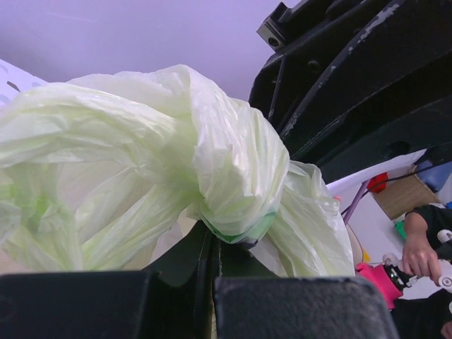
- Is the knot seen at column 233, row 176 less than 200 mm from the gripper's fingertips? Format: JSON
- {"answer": true}
